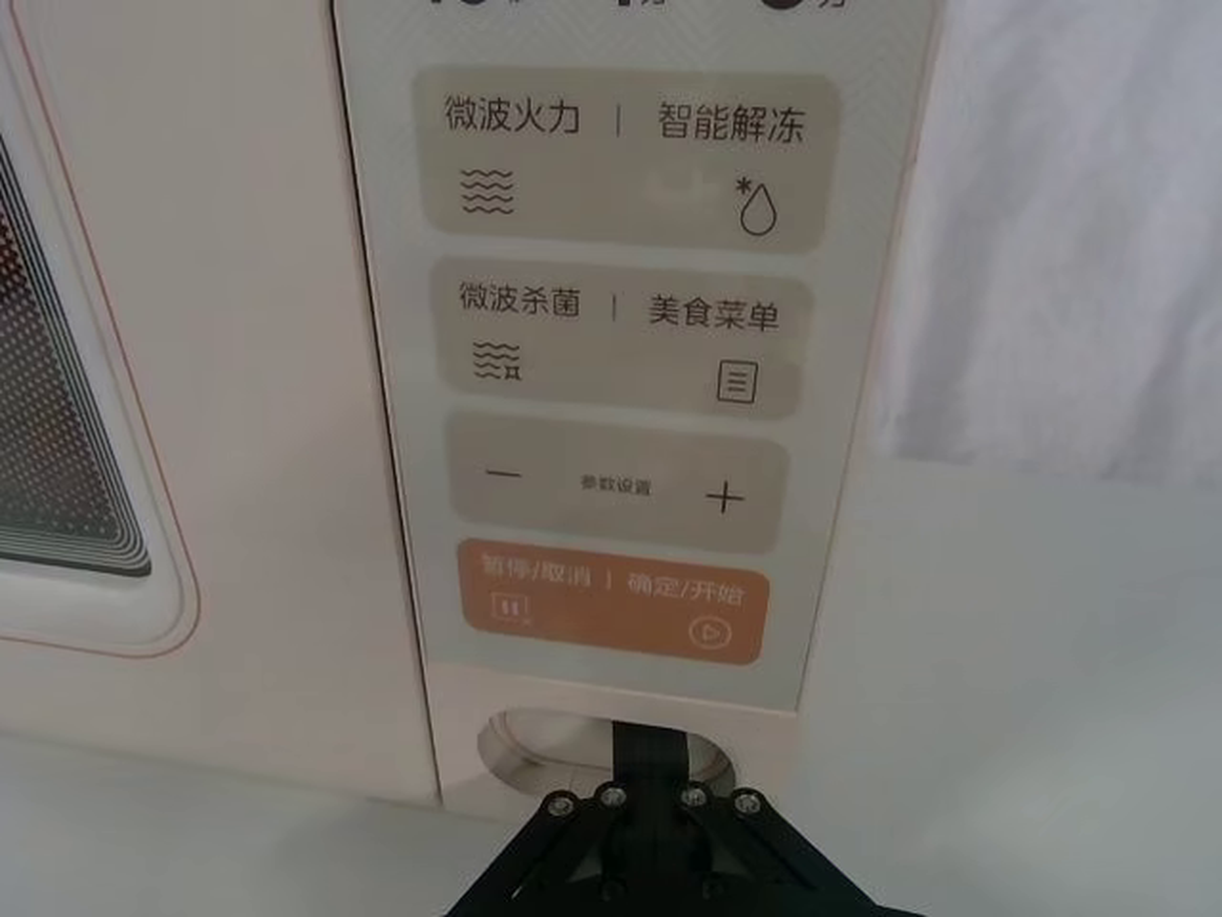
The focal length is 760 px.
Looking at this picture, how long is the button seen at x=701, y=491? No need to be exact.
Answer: 57 mm
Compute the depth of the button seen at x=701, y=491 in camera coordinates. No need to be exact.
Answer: 127 mm
